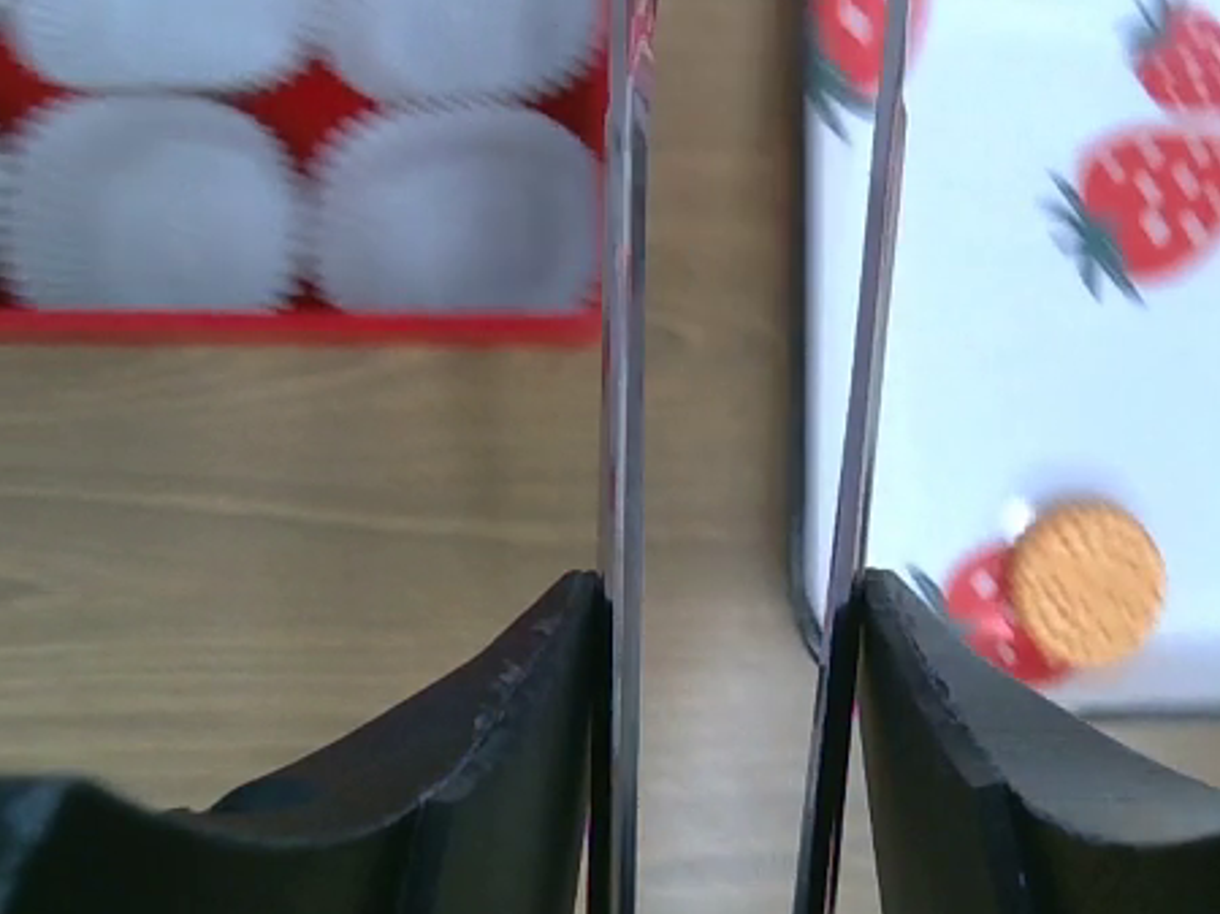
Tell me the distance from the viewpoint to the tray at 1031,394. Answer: around 32.6 cm
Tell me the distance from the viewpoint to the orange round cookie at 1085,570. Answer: around 31.7 cm
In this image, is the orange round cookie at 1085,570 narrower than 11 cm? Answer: yep
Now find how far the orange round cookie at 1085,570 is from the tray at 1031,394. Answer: around 5.6 cm
